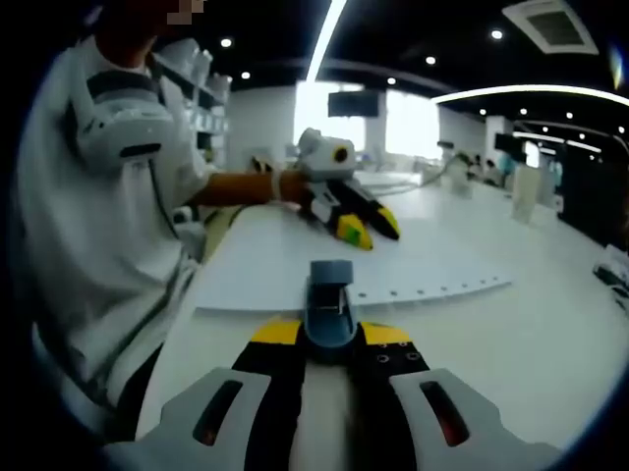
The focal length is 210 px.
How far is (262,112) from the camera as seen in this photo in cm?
398.0

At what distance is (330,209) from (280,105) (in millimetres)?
4731

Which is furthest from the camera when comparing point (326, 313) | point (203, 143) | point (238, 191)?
point (203, 143)

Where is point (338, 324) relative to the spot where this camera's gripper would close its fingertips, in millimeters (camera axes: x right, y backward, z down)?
(-5, 20, -2)

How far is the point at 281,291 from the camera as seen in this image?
161 millimetres

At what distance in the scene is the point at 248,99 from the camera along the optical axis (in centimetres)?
382.0

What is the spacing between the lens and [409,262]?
0.664 feet

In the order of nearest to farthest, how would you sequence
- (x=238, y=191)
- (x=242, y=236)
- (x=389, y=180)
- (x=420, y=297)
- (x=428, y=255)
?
(x=420, y=297) → (x=428, y=255) → (x=242, y=236) → (x=238, y=191) → (x=389, y=180)

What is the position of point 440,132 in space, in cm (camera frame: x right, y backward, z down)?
(301.4, -452.9, -253.4)

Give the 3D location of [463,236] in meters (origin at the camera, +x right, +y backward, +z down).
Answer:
(0.203, -0.263, 0.013)

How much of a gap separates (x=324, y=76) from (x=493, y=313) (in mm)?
5161

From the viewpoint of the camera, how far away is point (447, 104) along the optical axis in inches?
167.52

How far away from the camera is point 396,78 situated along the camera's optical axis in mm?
3617

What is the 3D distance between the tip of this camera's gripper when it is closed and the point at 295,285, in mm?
58

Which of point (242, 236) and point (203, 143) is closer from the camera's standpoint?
point (242, 236)

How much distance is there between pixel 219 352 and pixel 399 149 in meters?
5.19

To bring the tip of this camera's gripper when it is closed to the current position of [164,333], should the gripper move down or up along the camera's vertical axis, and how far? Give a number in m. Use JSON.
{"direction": "down", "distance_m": 0.103}

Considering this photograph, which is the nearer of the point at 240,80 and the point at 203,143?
the point at 203,143

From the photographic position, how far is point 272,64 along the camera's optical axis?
307.4cm

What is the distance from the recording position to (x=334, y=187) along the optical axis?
0.32 meters

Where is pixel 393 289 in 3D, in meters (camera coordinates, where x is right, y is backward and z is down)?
(0.055, -0.161, 0.051)

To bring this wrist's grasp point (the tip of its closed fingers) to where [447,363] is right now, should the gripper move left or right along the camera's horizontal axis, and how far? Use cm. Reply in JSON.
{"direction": "right", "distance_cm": 6.0}

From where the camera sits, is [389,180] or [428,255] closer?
[428,255]

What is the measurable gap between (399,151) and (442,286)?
5059 millimetres

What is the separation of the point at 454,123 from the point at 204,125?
584.1cm

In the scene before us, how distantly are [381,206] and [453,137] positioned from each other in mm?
5981

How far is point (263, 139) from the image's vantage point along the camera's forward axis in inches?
163.64
